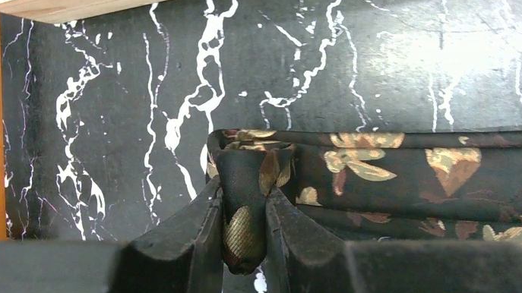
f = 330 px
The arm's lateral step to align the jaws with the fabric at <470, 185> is 0.10 m right.
